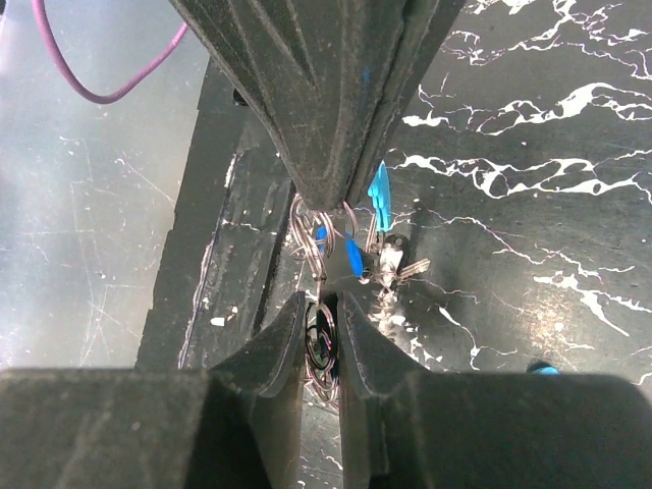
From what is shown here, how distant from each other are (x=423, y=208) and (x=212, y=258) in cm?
19.9

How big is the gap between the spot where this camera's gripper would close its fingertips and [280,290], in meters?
0.210

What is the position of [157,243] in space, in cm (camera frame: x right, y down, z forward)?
(-17.0, -0.5, 40.1)

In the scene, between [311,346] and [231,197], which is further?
[231,197]

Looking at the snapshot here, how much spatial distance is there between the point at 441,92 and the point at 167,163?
273 mm

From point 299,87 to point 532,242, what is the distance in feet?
0.796

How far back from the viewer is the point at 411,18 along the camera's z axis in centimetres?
7.5

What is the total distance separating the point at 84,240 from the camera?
0.441 metres

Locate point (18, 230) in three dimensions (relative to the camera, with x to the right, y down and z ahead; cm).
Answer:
(-37.8, -2.2, 48.6)

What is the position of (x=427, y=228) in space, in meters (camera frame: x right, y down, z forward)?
(0.077, -0.015, 0.307)

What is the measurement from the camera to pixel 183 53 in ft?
1.369

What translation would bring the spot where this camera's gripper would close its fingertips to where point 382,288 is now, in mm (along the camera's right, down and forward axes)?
(46, 12, 166)

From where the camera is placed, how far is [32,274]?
1.533 ft

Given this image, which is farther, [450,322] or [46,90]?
[46,90]

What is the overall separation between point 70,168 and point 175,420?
1.739ft

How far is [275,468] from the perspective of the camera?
0.066 meters

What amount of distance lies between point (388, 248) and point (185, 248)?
0.199 metres

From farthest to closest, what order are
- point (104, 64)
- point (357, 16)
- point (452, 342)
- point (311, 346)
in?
point (104, 64) → point (452, 342) → point (311, 346) → point (357, 16)

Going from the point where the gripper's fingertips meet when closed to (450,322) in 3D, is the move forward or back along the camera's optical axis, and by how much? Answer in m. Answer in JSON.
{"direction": "forward", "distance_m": 0.145}

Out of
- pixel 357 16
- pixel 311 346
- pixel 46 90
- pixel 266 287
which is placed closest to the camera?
pixel 357 16

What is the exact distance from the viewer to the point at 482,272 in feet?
0.950

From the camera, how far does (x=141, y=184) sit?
1.374ft

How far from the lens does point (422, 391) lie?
0.112 feet

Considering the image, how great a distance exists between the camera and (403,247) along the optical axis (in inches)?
12.29

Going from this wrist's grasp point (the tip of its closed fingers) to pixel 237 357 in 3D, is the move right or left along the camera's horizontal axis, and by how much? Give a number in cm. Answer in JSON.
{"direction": "left", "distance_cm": 1.7}

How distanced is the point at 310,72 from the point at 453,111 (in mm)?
253

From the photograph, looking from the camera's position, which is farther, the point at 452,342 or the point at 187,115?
the point at 187,115
